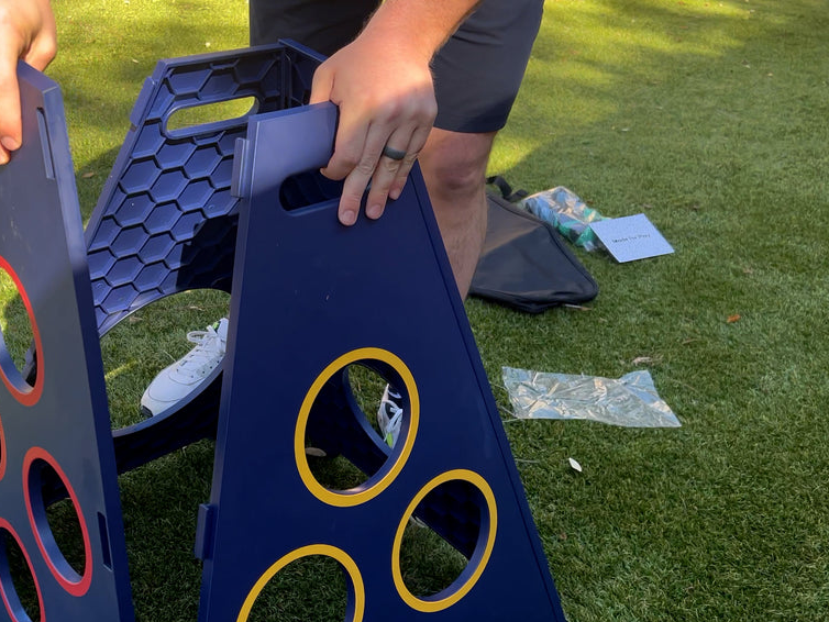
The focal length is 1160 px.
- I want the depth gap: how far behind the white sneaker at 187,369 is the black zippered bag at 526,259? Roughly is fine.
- Around 0.3 m, I think.
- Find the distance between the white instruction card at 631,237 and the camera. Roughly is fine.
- About 2.0 m from the camera.
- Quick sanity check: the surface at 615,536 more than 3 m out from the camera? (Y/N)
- N
